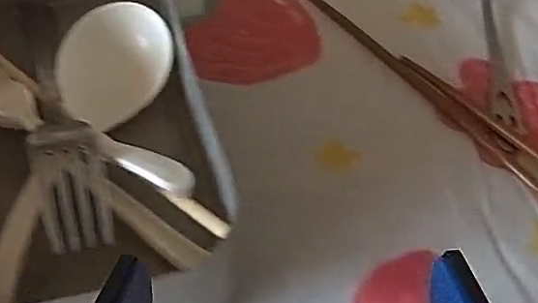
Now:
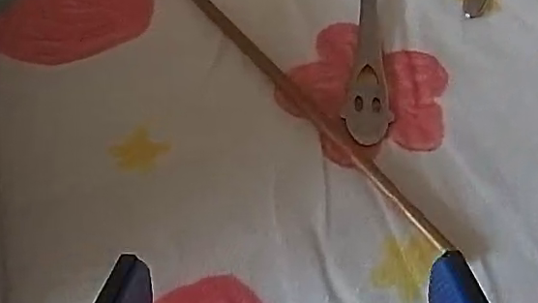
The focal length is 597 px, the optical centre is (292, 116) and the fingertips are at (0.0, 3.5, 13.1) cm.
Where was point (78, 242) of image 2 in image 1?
[296, 228]
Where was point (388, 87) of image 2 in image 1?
[518, 108]
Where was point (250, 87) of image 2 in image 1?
[415, 107]
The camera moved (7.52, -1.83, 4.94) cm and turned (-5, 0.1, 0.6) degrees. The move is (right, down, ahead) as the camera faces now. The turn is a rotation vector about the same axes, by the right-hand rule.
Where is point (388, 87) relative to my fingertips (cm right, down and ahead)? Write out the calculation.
In image 1: (518, 108)
Lens distortion: too large to triangulate
Depth by eye ~ 23.6 cm
Right of the camera = (x - centre x) * depth / focal length = (388 - 292) * 23.6 / 597 = 3.8 cm
Down from the camera = (y - centre y) * depth / focal length = (87 - 116) * 23.6 / 597 = -1.1 cm
Offset = (right, down, depth) - fingertips = (3.8, -1.1, 23.6) - (0.0, 3.5, 13.1) = (3.8, -4.6, 10.5) cm
Between the fingers? no
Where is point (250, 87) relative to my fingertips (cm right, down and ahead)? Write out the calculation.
In image 1: (415, 107)
Lens distortion: small
With the camera's turn undone = (415, 107) rotated by (5, -0.1, -0.6) degrees = (414, 53)
Disparity in x = 414 - 250 = 164 px
Pixels from centre = 414 - 292 = 122 px
Depth = (focal length * move right - pixels from centre * move ahead) / disparity = (597 * 7.52 - 122 * 4.94) / 164 = (4489.44 - 602.68) / 164 = 3886.76 / 164 = 23.7 cm
Right of the camera = (x - centre x) * depth / focal length = (250 - 292) * 23.7 / 597 = -1.7 cm
Down from the camera = (y - centre y) * depth / focal length = (87 - 116) * 23.7 / 597 = -1.2 cm
Offset = (right, down, depth) - fingertips = (-1.7, -1.2, 23.7) - (0.0, 3.5, 13.1) = (-1.7, -4.7, 10.6) cm
Between the fingers? no
